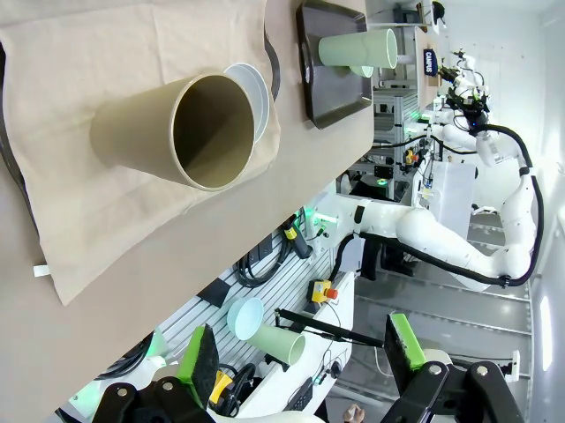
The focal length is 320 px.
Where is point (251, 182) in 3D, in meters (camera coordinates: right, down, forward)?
(-0.051, -0.056, 0.537)

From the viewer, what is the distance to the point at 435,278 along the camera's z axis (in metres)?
3.925

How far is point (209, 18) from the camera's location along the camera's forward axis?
1.232 feet

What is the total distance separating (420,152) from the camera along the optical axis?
8.135 feet

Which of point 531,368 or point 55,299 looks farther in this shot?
point 531,368

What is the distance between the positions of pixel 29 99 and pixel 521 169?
3.572 feet

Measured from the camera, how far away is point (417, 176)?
2341 millimetres

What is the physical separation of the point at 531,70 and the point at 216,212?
506.1 centimetres

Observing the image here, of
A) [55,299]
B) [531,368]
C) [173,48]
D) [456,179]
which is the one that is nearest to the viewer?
[55,299]

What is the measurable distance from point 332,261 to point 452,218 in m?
1.403

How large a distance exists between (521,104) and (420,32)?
3015mm

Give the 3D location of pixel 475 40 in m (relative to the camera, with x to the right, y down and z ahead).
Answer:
(2.808, -2.556, 3.549)

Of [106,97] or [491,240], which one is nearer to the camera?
[106,97]

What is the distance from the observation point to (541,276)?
3.415 metres

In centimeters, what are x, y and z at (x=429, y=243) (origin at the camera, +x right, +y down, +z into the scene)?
(43.3, 8.1, 87.3)

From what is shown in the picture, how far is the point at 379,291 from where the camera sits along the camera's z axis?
399.5 centimetres

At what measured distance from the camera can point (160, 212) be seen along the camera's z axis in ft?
1.197

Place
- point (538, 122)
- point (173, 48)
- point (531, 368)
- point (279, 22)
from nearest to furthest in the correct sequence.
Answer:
point (173, 48) < point (279, 22) < point (531, 368) < point (538, 122)

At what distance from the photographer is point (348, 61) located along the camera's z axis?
0.619 m

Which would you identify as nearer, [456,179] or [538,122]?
[456,179]

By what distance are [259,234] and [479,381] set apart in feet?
1.702

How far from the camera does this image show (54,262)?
0.250 meters

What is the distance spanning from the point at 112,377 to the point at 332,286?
0.943 meters
